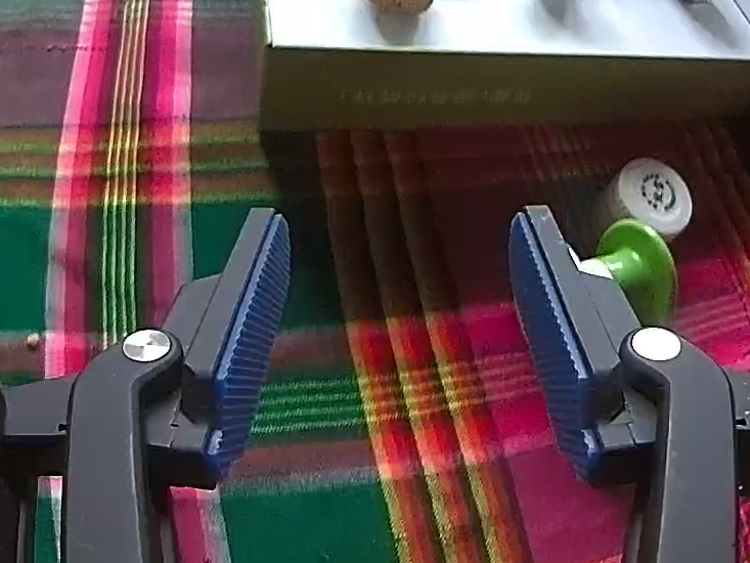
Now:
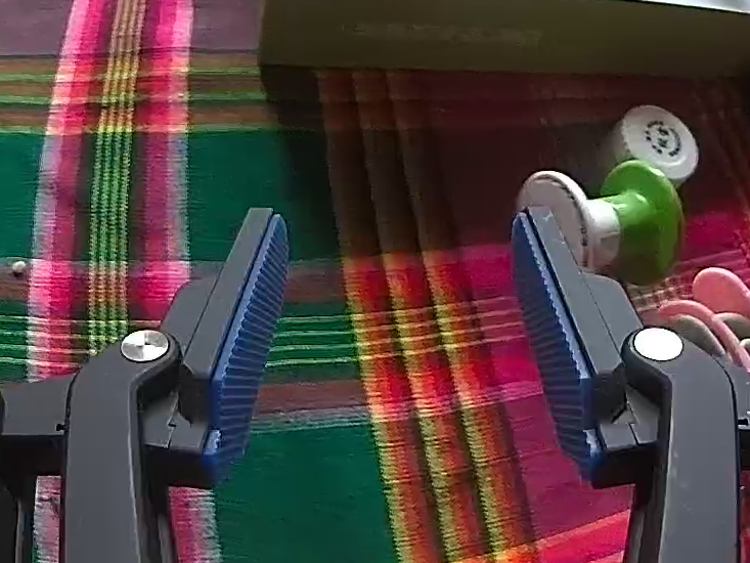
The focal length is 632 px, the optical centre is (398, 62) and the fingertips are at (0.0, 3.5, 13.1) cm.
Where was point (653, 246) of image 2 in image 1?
[648, 302]
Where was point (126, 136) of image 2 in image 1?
[131, 208]
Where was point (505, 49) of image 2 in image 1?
[501, 106]
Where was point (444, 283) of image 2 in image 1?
[445, 343]
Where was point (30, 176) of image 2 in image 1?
[39, 249]
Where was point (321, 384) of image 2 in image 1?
[330, 445]
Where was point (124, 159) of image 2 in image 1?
[130, 231]
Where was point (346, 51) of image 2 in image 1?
[344, 113]
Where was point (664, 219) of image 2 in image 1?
[658, 276]
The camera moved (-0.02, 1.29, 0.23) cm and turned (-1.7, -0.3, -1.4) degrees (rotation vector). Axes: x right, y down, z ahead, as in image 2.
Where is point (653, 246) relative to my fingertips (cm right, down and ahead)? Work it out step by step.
Match in image 1: (648, 302)
Lens distortion: too large to triangulate
Depth ≈ 14.1 cm
Right of the camera ≈ 6.2 cm
Down from the camera ≈ 4.5 cm
Offset = (right, down, depth) − fingertips = (6.2, 4.5, 14.1) − (0.0, 3.5, 13.1) = (6.2, 1.0, 1.0) cm
Would closing now pinch that exact spot? no
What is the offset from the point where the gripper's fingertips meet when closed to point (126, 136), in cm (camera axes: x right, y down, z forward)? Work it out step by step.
Match in image 1: (131, 208)
Lens distortion: too large to triangulate
Depth ≈ 15.4 cm
Right of the camera ≈ -7.1 cm
Down from the camera ≈ 1.9 cm
Offset = (right, down, depth) − fingertips = (-7.1, 1.9, 15.4) − (0.0, 3.5, 13.1) = (-7.1, -1.6, 2.3) cm
Would closing now pinch that exact spot? no
